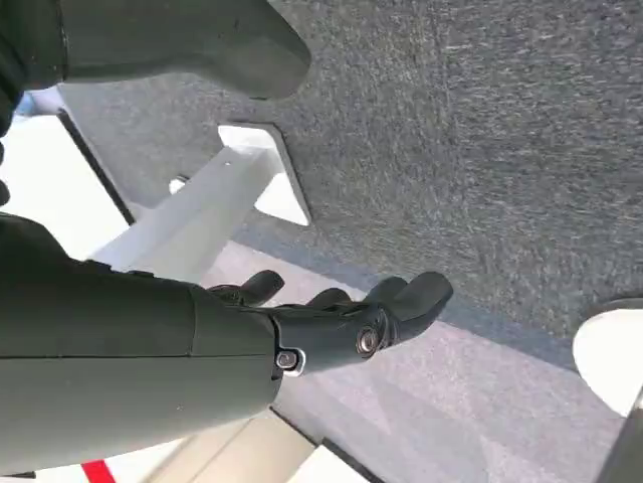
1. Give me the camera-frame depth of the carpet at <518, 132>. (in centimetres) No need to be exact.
66 cm
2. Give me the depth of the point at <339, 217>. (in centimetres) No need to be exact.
112 cm
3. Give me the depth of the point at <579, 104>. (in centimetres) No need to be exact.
57 cm
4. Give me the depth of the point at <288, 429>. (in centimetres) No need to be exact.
266 cm
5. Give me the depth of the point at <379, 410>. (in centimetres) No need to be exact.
172 cm
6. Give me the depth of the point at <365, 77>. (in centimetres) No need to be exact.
80 cm
